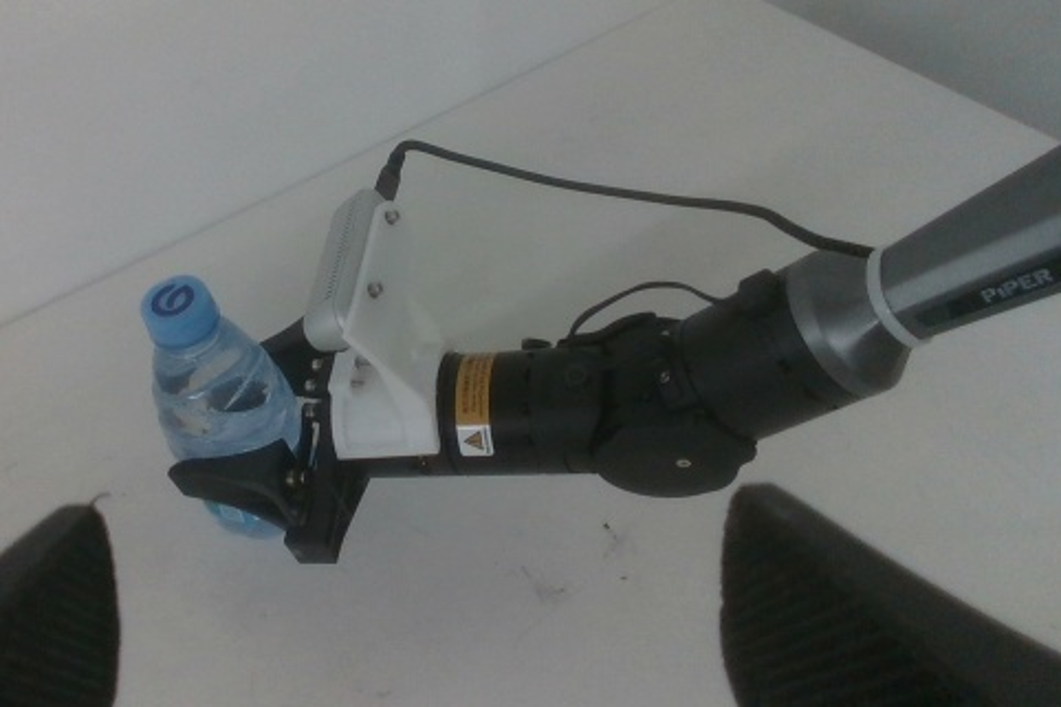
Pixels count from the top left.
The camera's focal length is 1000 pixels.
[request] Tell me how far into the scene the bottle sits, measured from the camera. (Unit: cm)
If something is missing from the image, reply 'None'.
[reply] 44.6 cm
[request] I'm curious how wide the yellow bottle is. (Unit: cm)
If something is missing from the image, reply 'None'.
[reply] None
